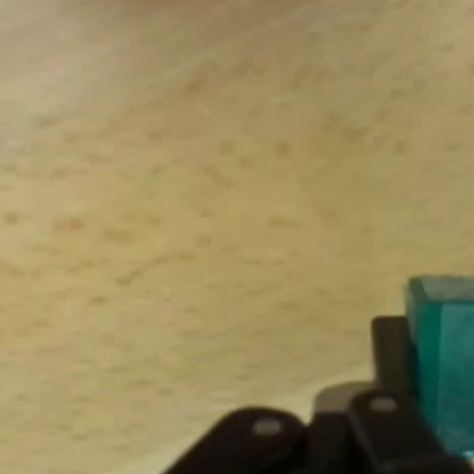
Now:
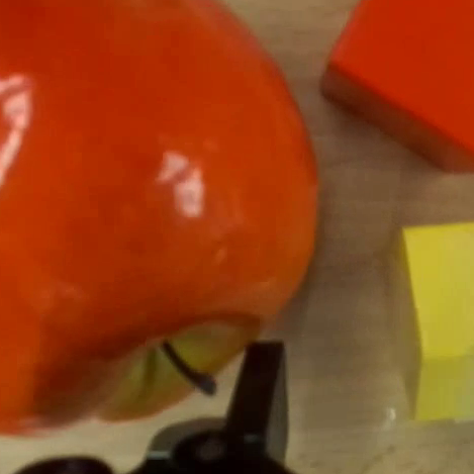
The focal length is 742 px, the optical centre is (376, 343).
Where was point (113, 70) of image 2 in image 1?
out of view
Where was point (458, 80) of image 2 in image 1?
out of view
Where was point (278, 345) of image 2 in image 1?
moved
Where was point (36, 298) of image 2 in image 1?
out of view
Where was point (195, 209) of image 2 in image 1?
out of view
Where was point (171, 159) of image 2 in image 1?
out of view
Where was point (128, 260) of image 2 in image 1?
out of view
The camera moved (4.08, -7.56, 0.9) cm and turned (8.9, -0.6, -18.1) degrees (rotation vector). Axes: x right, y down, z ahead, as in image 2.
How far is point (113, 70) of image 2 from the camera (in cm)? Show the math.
Same point in image 1: out of view, so can't triangulate
Estimated depth ≈ 9.5 cm
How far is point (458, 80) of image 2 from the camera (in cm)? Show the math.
Same point in image 1: out of view, so can't triangulate
Estimated depth ≈ 12.9 cm
